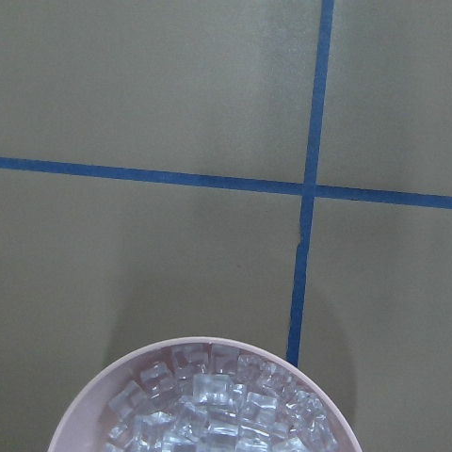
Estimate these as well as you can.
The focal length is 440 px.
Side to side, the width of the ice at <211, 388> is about 2.5 cm.
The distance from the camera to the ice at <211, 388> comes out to 28.9 cm.
